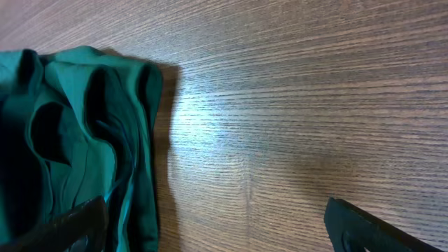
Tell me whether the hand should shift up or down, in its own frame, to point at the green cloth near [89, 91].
up
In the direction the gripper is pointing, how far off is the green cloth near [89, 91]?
approximately 10.1 cm
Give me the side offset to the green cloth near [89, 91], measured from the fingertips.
left: 10.5 cm
